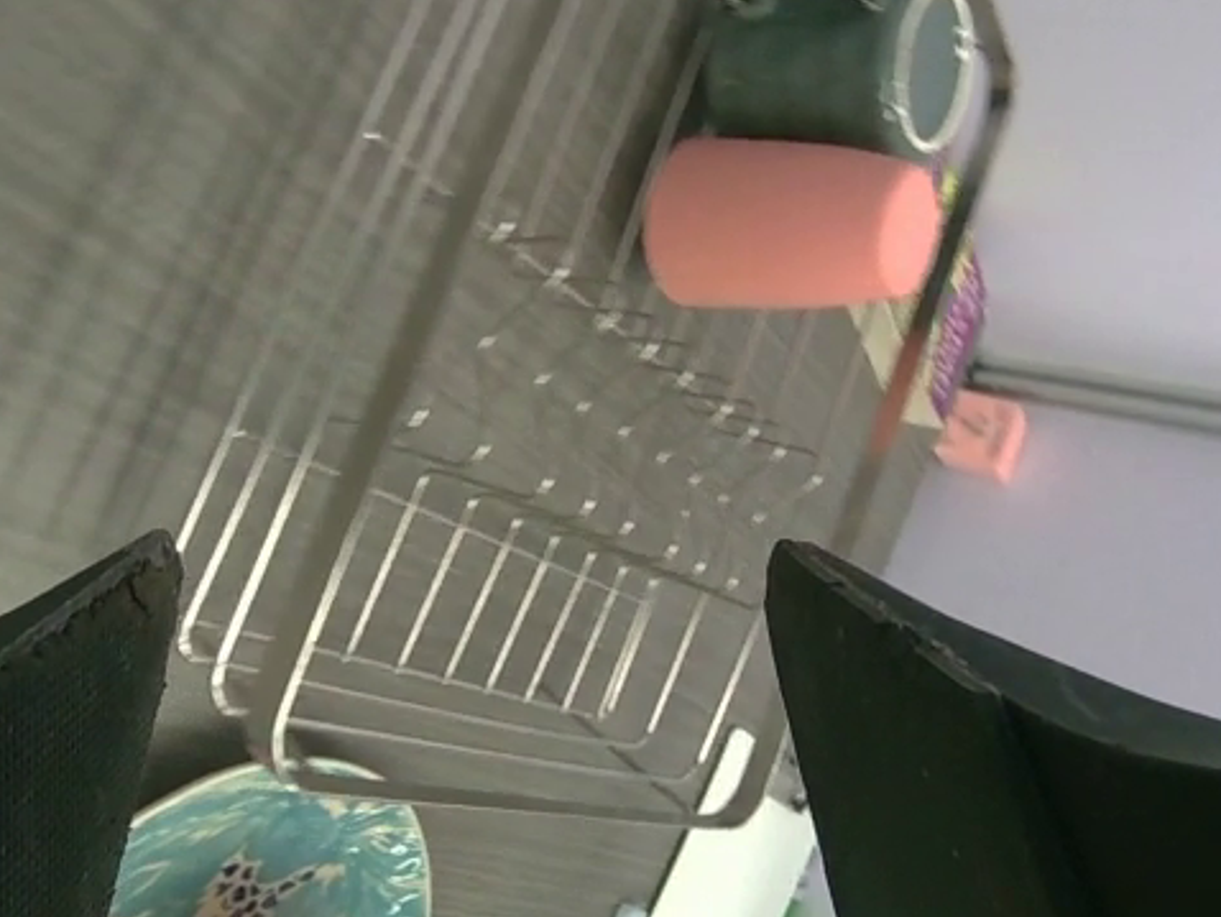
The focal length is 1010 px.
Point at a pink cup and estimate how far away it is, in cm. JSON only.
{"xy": [754, 220], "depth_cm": 41.5}
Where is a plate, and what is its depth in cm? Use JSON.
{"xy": [238, 859], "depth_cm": 37.8}
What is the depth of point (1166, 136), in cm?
59.8
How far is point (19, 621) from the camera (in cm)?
10.9
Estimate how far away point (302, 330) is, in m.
0.36
